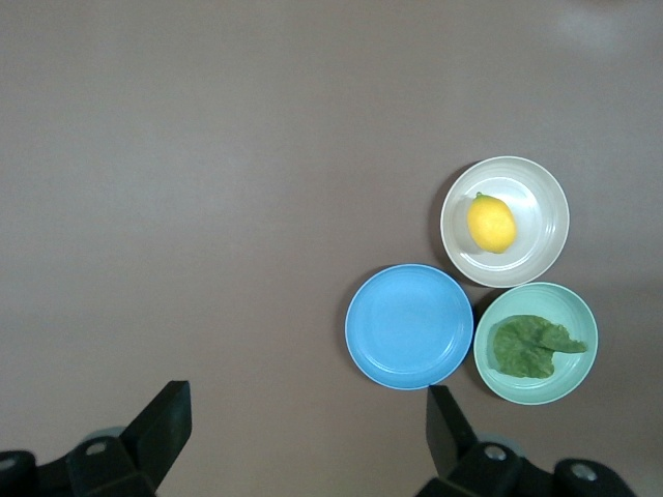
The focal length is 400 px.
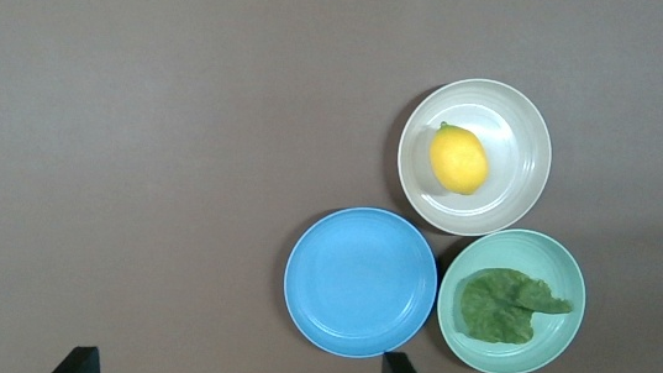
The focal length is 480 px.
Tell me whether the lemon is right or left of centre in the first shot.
right
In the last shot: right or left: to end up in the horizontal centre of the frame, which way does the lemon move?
left
